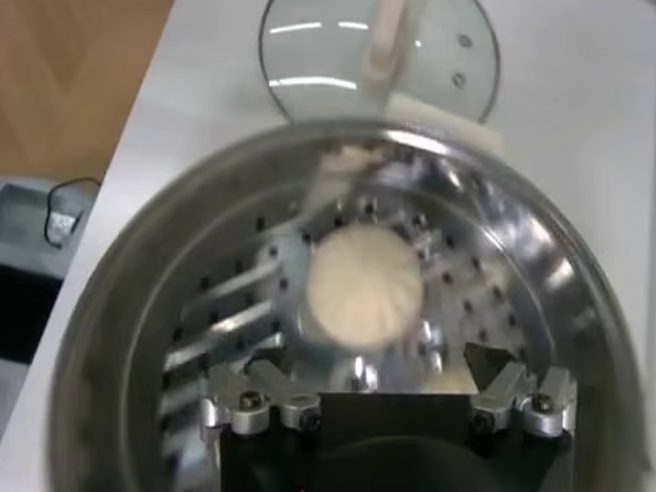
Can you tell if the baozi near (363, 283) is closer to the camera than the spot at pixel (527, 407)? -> No.
